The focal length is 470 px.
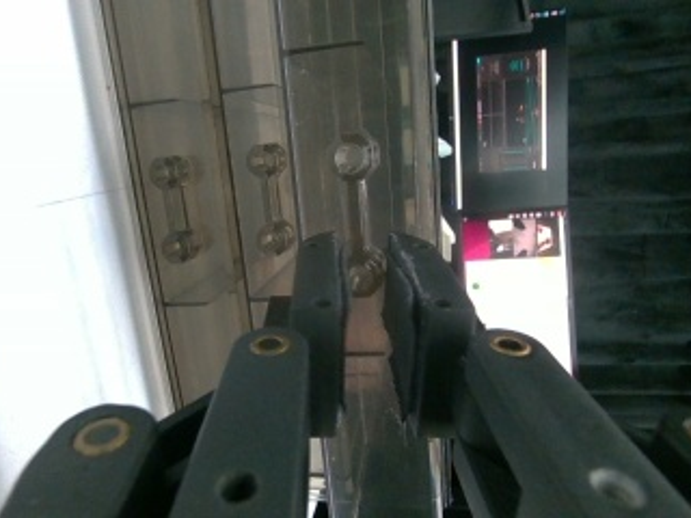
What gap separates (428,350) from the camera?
7.9 cm

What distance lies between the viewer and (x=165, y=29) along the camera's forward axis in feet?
0.48

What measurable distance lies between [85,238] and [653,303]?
2284 mm

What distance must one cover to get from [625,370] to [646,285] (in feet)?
1.22

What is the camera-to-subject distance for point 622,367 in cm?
203.6

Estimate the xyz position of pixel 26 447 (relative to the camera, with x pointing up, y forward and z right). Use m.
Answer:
(-0.049, 0.118, -0.083)

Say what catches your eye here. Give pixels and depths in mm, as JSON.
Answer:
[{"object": "drawer handle", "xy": [359, 216], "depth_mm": 114}]

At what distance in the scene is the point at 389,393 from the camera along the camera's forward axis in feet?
0.40

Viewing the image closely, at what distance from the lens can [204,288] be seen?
0.17 m

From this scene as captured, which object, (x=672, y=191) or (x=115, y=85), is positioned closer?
(x=115, y=85)

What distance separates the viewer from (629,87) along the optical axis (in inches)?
72.49

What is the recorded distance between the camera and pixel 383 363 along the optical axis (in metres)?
0.12

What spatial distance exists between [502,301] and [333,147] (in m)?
1.70

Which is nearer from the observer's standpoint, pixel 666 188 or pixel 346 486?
pixel 346 486

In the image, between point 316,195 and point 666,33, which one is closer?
point 316,195

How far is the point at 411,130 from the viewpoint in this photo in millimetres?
102

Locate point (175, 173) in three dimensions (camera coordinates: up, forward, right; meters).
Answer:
(0.028, 0.152, -0.056)

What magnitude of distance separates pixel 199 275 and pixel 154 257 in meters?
0.02
